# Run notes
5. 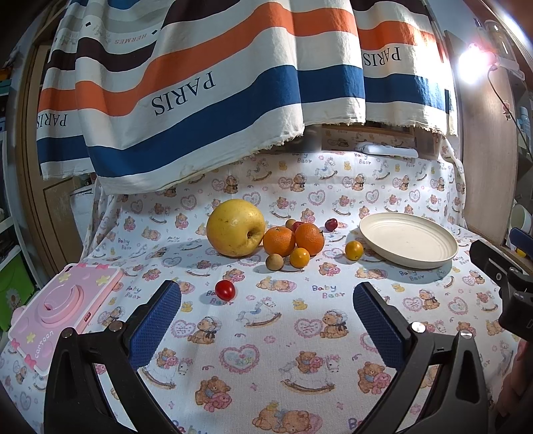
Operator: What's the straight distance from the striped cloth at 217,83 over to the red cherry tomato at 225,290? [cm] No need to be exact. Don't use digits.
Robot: thirty-two centimetres
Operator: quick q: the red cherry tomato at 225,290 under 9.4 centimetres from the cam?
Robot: no
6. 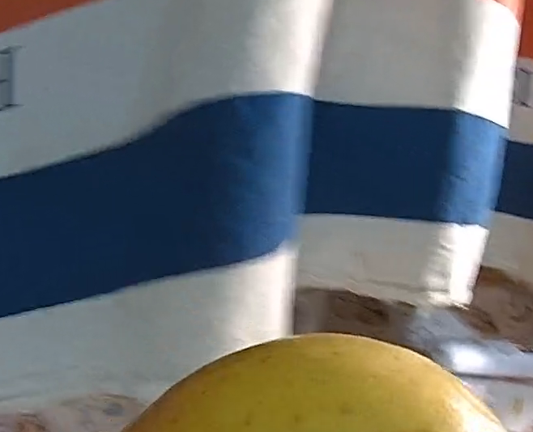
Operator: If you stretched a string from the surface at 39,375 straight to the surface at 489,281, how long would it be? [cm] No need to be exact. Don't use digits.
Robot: forty-six centimetres
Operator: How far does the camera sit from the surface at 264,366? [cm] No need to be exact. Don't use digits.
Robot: eight centimetres
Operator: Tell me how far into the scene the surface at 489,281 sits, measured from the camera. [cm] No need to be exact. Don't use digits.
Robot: fifty centimetres
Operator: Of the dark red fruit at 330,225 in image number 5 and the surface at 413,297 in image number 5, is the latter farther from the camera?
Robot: no
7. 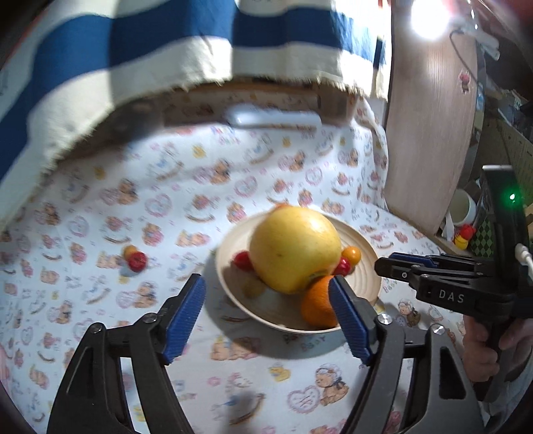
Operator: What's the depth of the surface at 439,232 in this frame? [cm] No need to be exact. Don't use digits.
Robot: thirty-two centimetres
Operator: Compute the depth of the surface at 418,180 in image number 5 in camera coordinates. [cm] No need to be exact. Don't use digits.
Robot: thirty-nine centimetres
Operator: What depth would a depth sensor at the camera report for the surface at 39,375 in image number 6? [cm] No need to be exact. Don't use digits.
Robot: twenty centimetres
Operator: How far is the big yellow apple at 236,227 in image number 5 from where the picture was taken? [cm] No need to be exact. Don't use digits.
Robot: twenty-seven centimetres
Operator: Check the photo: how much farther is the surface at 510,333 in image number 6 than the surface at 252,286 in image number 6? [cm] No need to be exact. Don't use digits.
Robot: twenty-eight centimetres
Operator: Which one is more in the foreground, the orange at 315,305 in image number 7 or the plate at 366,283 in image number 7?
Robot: the orange
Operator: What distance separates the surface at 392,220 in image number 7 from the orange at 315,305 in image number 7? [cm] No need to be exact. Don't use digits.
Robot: thirty-three centimetres
